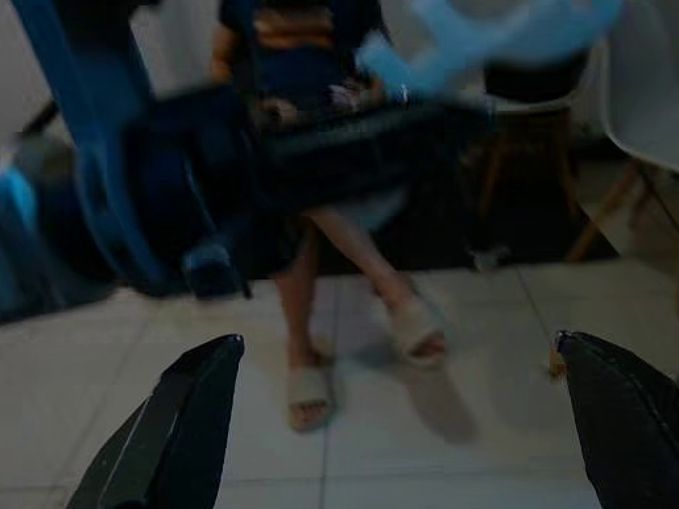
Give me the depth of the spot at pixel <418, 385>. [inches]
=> 44.3 inches
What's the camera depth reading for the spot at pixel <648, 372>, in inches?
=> 3.3 inches
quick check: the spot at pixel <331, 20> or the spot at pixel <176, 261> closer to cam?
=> the spot at pixel <176, 261>
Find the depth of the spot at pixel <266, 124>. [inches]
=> 6.1 inches
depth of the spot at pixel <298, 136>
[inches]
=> 6.0 inches
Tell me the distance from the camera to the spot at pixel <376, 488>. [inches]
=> 36.8 inches
